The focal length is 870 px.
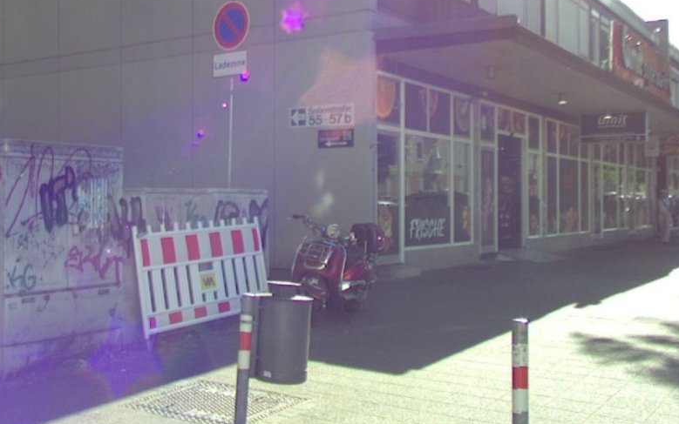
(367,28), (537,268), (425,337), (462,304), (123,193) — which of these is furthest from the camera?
(537,268)

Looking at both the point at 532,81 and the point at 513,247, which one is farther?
the point at 513,247

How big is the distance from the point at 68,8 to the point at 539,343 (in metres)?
11.5

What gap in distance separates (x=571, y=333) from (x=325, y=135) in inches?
216

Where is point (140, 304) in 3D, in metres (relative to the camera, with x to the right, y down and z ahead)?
(-1.80, 0.83, 7.80)

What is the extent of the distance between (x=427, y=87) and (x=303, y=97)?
8.57 feet

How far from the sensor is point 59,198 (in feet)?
22.2

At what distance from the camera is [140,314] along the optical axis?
25.5 ft

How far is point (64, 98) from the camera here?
643 inches

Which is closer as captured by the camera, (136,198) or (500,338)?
(136,198)

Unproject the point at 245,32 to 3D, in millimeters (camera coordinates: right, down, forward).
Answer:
(-1154, -2150, 10690)

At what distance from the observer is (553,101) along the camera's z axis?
2082 cm

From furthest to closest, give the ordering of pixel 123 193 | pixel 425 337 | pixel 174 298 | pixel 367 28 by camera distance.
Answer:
pixel 367 28
pixel 425 337
pixel 174 298
pixel 123 193

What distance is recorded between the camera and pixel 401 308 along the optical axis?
10797 millimetres

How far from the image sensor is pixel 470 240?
1743cm

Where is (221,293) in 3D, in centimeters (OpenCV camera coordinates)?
(-118, 80, 876)

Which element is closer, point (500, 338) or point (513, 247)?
point (500, 338)

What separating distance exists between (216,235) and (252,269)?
693 mm

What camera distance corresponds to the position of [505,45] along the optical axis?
13399mm

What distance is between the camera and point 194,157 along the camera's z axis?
587 inches

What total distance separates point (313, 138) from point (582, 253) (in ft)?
35.2

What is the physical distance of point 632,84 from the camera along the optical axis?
1917cm

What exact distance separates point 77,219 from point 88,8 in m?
10.3
